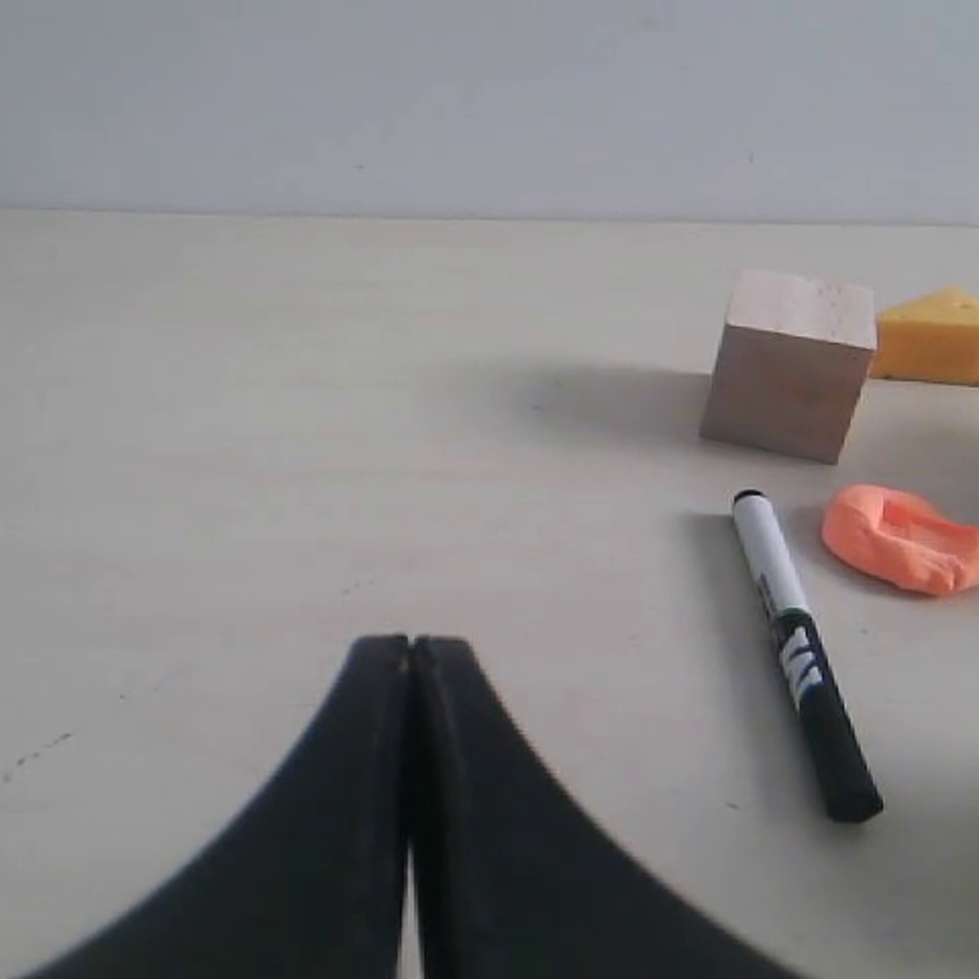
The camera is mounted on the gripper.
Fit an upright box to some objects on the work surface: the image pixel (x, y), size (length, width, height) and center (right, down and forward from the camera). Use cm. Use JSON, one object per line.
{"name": "black and white marker", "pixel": [849, 794], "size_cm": [13.9, 1.5, 1.6], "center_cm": [10.5, 5.3, 36.6]}

